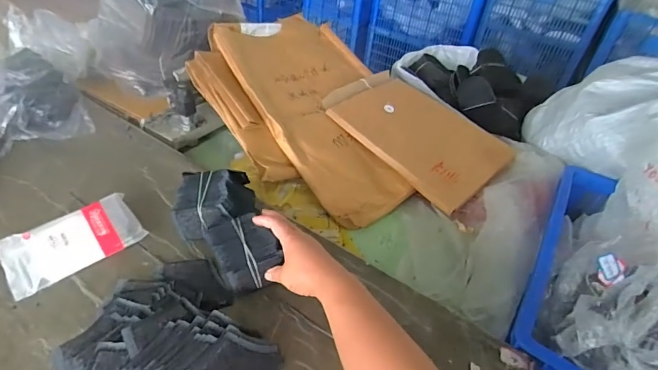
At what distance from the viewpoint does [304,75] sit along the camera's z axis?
0.898 m

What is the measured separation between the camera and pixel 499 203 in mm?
706

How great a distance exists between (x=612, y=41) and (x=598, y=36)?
0.228ft

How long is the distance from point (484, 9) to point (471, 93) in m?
1.391

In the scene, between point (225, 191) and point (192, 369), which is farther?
point (225, 191)

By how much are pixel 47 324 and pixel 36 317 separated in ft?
0.071

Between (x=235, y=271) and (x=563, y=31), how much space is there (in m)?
2.037

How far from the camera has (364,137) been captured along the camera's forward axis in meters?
0.796

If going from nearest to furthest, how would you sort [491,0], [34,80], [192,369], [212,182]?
[192,369], [212,182], [34,80], [491,0]

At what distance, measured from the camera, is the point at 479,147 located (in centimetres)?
82.6

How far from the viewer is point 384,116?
2.805 feet

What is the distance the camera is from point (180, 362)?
1.439ft

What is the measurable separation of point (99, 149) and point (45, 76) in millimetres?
205

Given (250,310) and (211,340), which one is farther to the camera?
(250,310)

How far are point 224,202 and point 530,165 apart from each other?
0.613 m

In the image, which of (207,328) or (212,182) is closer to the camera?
(207,328)

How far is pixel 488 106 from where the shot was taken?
3.078 ft

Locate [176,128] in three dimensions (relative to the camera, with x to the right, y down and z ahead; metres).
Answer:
(-0.319, -0.117, 0.822)

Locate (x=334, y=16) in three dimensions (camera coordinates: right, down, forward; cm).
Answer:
(3.4, -107.2, 250.9)

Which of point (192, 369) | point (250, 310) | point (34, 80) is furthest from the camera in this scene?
point (34, 80)

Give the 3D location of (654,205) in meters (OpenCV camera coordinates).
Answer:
(0.506, 0.032, 0.613)

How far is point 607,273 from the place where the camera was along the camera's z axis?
20.83 inches

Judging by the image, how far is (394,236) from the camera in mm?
711
